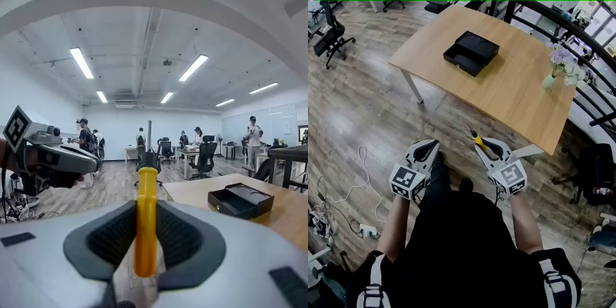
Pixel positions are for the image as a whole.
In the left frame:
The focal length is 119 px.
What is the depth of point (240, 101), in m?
4.856
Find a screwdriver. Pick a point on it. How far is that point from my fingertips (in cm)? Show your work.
Where the fingertips would meet: pixel (138, 198), depth ≈ 10.7 cm
Screwdriver: pixel (146, 227), depth ≈ 9.6 cm
Forward = object depth - fingertip depth = 9.6 - 10.7 = -1.1 cm
Right of the fingertips ≈ 0.7 cm
Down from the fingertips ≈ 2.5 cm
Straight-line distance = √(forward² + right² + down²) = √((-1.1)² + 0.7² + 2.5²) = 2.8 cm
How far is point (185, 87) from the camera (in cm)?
497.2
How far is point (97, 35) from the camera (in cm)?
201.9
